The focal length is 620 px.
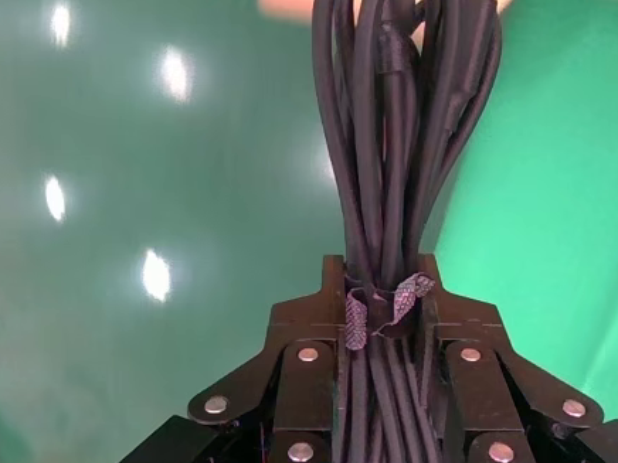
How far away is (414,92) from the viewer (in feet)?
0.461

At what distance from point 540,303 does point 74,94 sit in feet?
1.604

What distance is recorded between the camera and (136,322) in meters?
0.634

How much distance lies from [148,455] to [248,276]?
40.7 cm

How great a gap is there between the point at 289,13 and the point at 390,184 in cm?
30.8

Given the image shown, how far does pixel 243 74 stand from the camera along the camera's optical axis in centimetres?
46.2

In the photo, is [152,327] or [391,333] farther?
[152,327]

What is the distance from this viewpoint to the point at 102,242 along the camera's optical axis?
64.8cm

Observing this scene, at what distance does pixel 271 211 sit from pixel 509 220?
18.9 centimetres

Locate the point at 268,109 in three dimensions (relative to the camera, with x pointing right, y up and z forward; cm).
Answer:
(-2.8, 8.7, 45.2)

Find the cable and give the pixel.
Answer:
[400, 88]

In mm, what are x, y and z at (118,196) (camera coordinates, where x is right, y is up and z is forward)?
(-183, 33, 609)

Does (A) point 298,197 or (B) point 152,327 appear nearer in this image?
(A) point 298,197

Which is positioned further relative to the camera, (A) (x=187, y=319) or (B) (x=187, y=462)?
(A) (x=187, y=319)

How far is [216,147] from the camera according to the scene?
49.7 centimetres

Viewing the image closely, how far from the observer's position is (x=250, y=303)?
20.05 inches

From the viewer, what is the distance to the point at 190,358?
1.915ft

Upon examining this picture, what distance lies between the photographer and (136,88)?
55.2 cm
